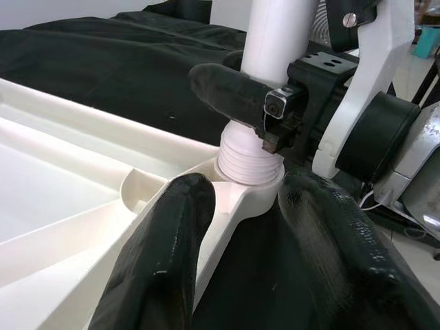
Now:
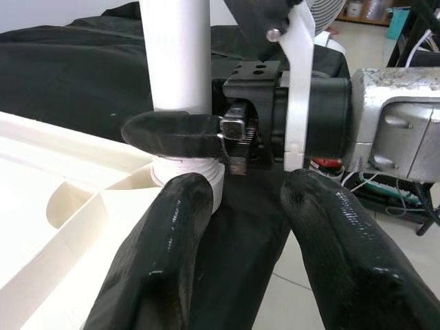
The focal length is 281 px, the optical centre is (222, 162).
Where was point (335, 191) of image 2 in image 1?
on the gripper
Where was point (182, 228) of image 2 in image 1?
on the gripper
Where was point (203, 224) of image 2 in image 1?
on the gripper
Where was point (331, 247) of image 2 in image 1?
on the gripper
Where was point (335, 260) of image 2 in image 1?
on the gripper
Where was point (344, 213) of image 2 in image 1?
on the gripper
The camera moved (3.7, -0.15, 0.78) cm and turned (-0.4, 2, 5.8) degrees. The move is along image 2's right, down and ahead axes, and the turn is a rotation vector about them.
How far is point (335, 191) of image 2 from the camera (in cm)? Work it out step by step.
Same point in image 1: it moves with the camera, so can't triangulate
Depth by eye ≈ 7.5 cm
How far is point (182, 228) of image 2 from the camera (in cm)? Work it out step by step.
Same point in image 1: it moves with the camera, so can't triangulate
Depth by eye ≈ 6.5 cm
